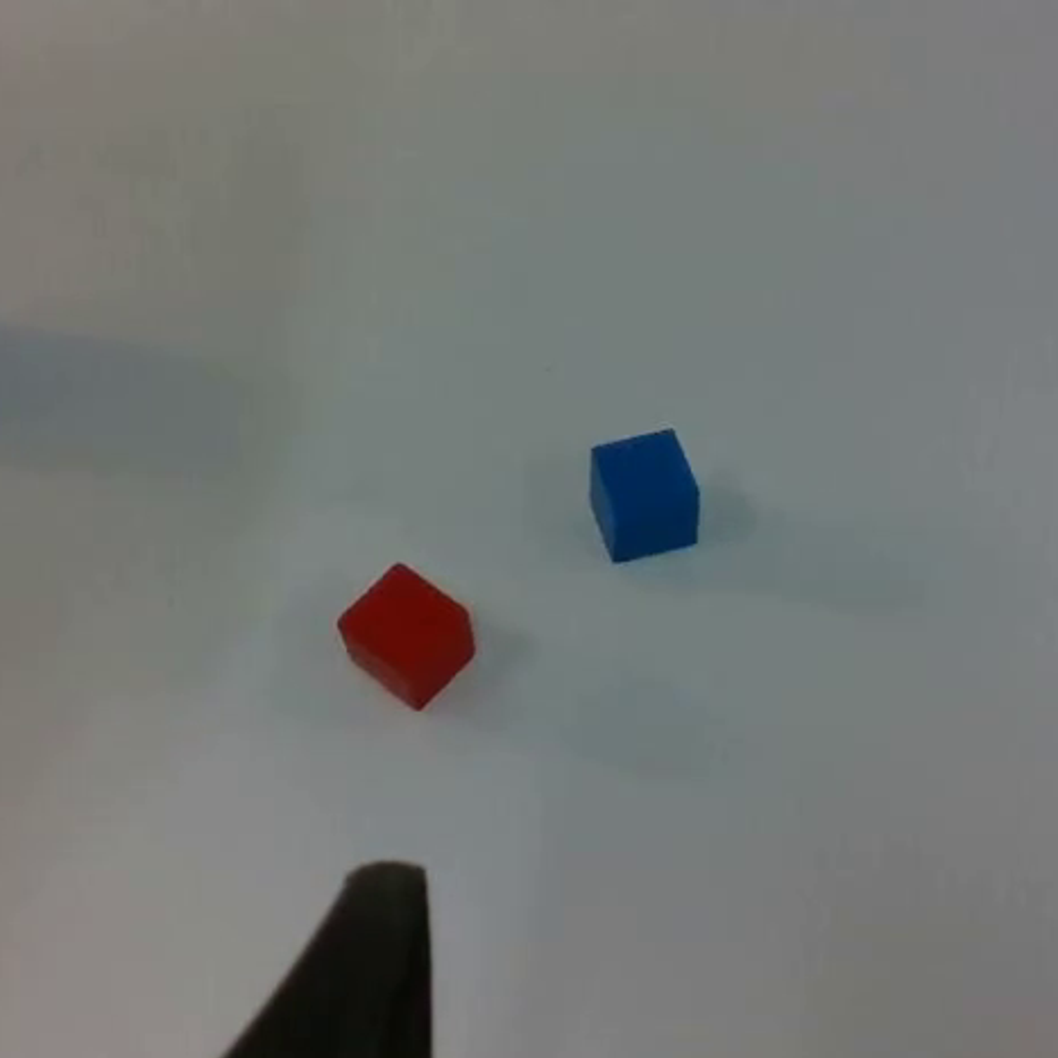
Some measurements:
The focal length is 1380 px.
how wide would u say the red block is
Use inches. Digits only. 1.5
With the gripper opened to 2 inches, will the small blue cube located at (644,488) fit between the fingers? Yes.
Guess how far the red block is from the lens. Use inches. Digits only. 16.6
What's the camera depth reading for the small blue cube located at (644,488) in inches? Digits only. 17.3
